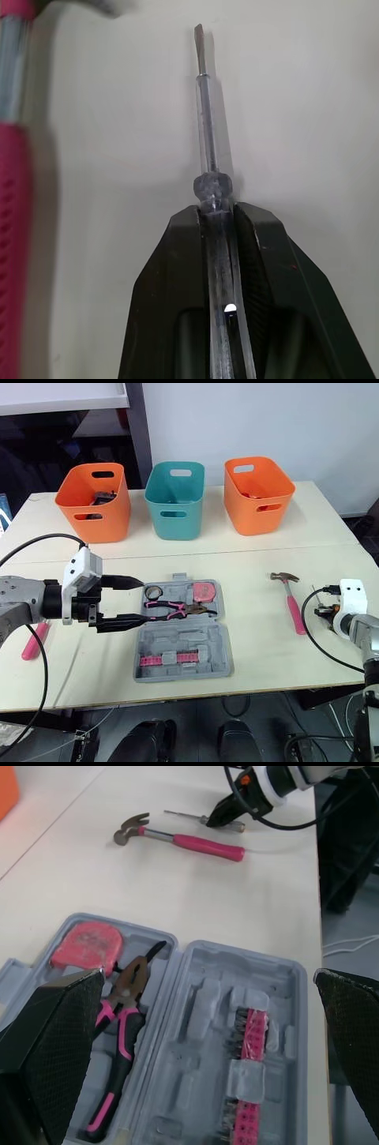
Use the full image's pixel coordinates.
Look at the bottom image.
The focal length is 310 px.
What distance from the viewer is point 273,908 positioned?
377 mm

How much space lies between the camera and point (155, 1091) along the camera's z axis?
0.765 ft

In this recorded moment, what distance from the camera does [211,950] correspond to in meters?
0.313

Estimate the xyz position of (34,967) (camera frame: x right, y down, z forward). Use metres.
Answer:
(-0.141, 0.011, 0.282)

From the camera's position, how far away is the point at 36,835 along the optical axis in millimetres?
441

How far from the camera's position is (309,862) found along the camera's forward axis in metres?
0.437

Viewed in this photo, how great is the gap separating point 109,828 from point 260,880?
0.236 m

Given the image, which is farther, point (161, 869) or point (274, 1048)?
point (161, 869)

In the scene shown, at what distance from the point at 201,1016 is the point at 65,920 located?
0.559ft

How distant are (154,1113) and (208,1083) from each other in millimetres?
46

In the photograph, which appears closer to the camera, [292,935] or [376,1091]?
[376,1091]

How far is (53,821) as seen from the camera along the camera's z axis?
46.6 cm

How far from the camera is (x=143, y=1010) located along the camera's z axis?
10.95 inches

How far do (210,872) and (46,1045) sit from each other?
0.374 meters

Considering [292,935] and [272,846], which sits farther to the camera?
[272,846]

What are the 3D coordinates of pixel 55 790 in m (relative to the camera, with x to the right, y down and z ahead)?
(-0.228, -0.280, 0.522)

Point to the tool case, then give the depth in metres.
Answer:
(197, 995), 0.283 metres

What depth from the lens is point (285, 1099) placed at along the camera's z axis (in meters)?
0.240
